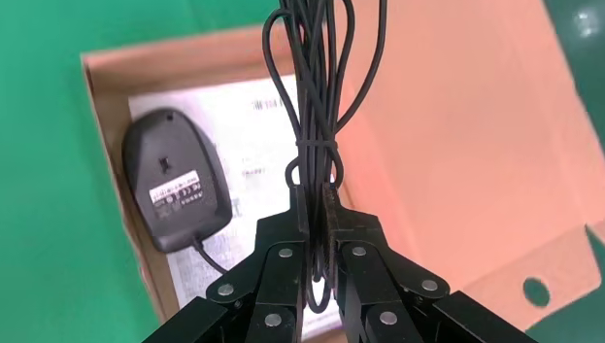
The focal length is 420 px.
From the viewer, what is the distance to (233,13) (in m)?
0.390

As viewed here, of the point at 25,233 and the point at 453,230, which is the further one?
the point at 453,230

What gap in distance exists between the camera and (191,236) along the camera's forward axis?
29.2cm

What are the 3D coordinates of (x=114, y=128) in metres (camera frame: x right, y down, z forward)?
(-0.140, -0.032, 0.311)

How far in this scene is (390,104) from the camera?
372mm

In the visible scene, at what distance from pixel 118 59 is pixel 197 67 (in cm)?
6.1

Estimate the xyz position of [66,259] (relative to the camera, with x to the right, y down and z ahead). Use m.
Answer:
(-0.163, 0.061, 0.282)

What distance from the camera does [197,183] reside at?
0.301 metres

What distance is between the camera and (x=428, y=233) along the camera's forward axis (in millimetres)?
347

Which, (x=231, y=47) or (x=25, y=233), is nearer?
(x=25, y=233)

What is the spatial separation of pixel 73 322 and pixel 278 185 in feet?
0.593

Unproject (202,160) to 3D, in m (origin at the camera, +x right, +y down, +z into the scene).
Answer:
(-0.073, -0.007, 0.307)

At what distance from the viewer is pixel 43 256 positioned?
0.910ft

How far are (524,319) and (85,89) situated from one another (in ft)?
1.358

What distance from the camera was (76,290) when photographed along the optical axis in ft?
0.916

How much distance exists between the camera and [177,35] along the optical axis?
0.362 m

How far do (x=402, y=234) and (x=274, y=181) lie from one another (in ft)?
0.369

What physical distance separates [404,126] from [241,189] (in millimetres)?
150

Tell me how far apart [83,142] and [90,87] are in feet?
0.132

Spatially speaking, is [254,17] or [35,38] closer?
[35,38]

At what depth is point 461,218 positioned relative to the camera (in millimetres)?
364
